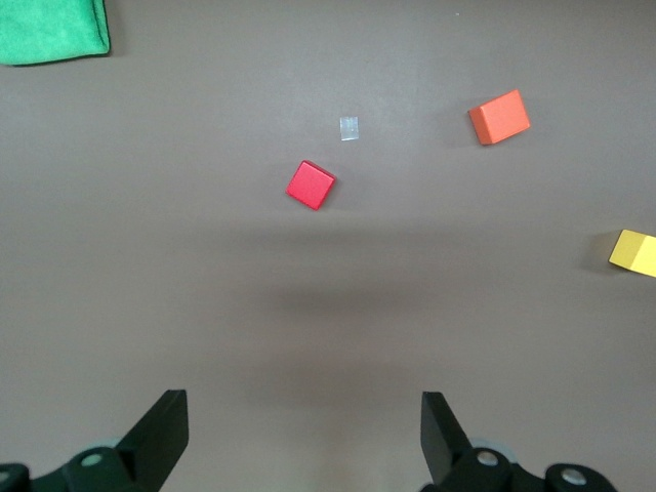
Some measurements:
Q1. Where along the depth axis is the red block at (311, 185), counting from the camera? Use centimeters.
A1. 51.2 centimetres

Q2. Do you know how wide the red block at (311, 185) is? Use centimeters.
A2. 4.9 centimetres

Q3. Report the point-to-point distance between the red block at (311, 185) and the yellow cube at (633, 253). Use centimeters.
A3. 44.3 centimetres

